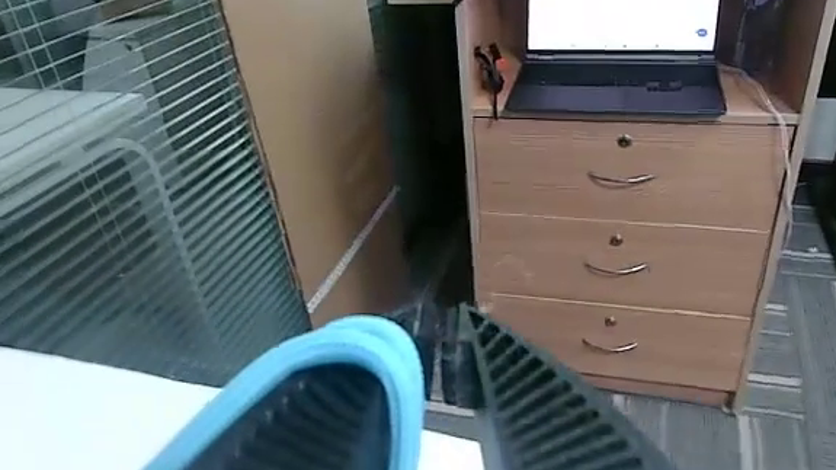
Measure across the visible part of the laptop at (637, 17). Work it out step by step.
Actual size ≈ 36.2 cm
Edges: (527, 16), (716, 18)
Apparent size = sqrt((716 - 527)^2 + (18 - 16)^2) = 189 px
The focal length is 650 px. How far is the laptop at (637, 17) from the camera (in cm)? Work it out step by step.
Distance from the camera = focal length * actual size / apparent size = 650 * 36.2 / 189 = 124.5 cm
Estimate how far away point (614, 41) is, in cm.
130.9
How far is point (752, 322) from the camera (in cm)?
129.0
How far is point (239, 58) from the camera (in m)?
1.103
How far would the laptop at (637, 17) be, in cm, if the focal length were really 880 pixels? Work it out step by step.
Distance from the camera = focal length * actual size / apparent size = 880 * 36.2 / 189 = 168.6 cm
